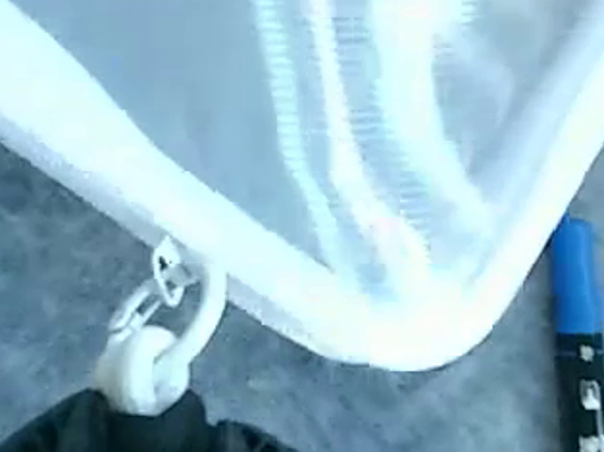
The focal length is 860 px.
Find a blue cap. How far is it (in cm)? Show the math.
Pixel: (576, 283)
Edge pixels: (570, 215), (581, 334)
Apparent span = √((581 - 570)² + (334 - 215)²) = 120 px
True span ≈ 2.7 cm
Distance = focal length × true span / apparent span = 860 × 2.7 / 120 = 19.4 cm
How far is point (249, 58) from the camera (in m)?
0.18
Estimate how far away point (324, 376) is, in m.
0.20
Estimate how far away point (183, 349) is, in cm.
12.5
